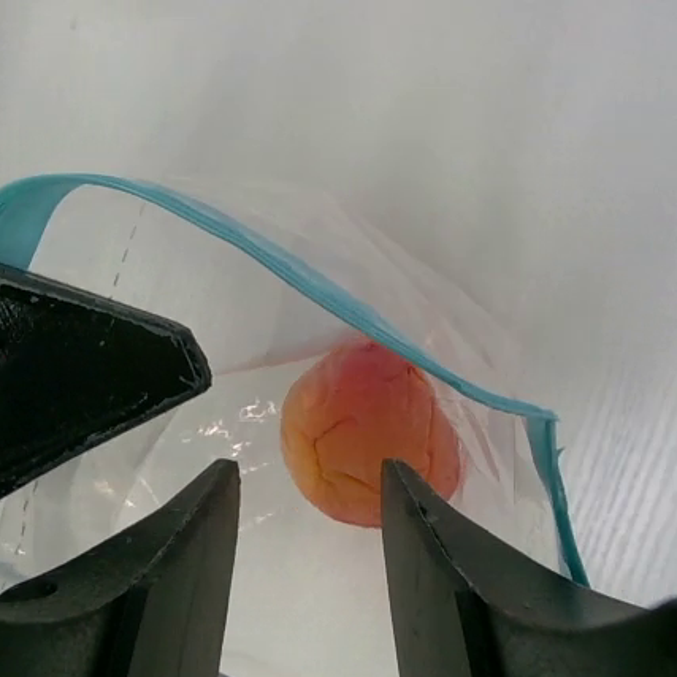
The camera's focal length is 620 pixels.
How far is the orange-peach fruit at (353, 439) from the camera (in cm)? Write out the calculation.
Actual size ~ 5.8 cm
Edge pixels: (289, 470), (437, 401)
Size in pixels = sqrt((437 - 289)**2 + (470 - 401)**2) = 163 px
Depth = focal length * actual size / size in pixels = 620 * 5.8 / 163 = 22.1 cm
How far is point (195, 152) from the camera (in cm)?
29.4
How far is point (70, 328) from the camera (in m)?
0.105
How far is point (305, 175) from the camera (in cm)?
28.3
